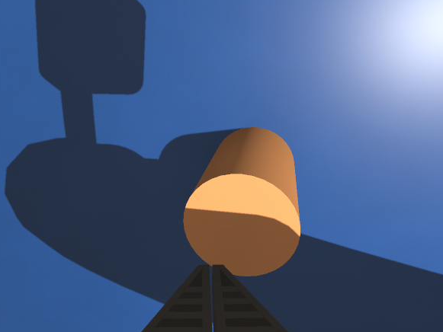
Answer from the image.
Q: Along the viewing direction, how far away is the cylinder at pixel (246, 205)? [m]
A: 0.119 m
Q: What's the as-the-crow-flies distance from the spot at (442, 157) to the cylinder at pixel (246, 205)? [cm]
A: 10.9 cm
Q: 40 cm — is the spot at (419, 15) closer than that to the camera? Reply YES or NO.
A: YES
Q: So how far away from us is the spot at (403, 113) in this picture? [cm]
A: 15.8 cm
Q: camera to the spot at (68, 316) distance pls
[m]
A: 0.253 m
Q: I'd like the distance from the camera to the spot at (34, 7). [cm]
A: 16.9 cm
